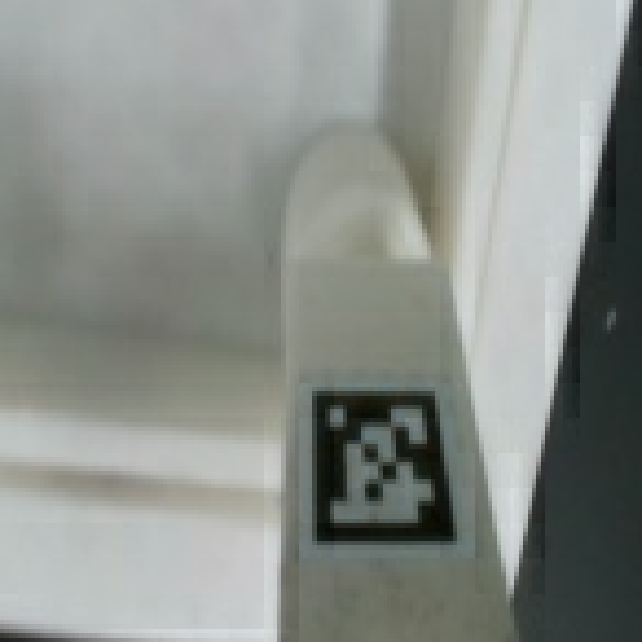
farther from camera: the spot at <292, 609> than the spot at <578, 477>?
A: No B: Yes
A: No
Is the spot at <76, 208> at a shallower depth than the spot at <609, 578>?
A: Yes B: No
A: Yes
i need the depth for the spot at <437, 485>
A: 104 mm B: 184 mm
A: 104 mm
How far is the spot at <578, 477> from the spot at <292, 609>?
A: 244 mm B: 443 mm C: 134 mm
C: 134 mm
